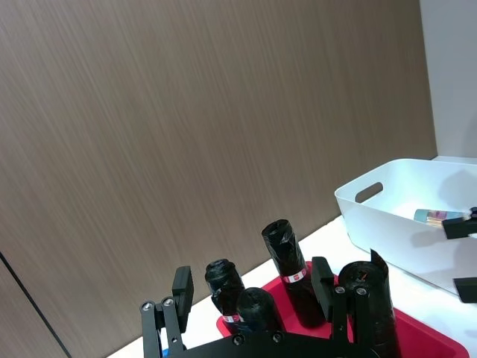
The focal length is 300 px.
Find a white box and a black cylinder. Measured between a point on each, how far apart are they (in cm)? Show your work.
White box: at (381, 225), depth ≈ 46.8 cm
Black cylinder: at (279, 235), depth ≈ 39.5 cm
Gap in the image plane ≈ 17.5 cm
Depth gap = 46.8 − 39.5 = 7.3 cm
Straight-line distance = √(gap in the image plane² + depth gap²) = √(17.5² + 7.3²) = 19.0 cm
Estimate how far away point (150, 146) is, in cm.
50.0
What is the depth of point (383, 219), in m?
0.460
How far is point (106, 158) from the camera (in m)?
0.472
